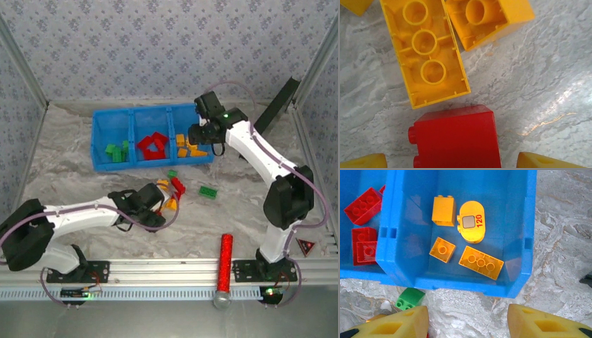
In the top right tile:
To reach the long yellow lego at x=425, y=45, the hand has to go left.
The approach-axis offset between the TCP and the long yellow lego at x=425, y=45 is 3.4cm.
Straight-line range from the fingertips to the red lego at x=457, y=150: 1.1cm.
